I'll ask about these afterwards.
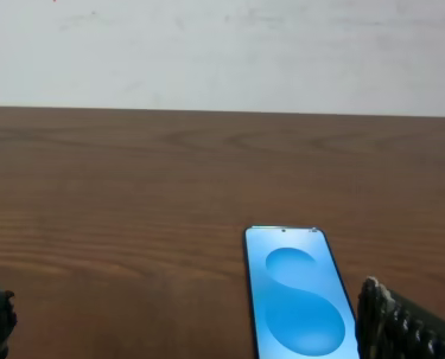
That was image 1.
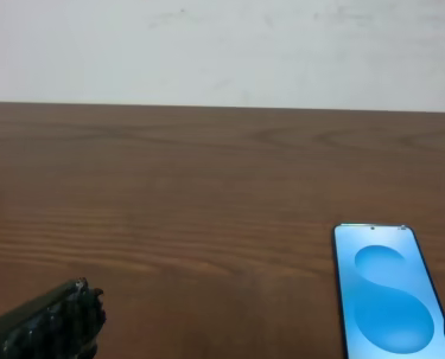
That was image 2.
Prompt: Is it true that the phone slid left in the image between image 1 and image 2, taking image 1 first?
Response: no

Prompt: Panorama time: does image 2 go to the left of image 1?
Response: yes

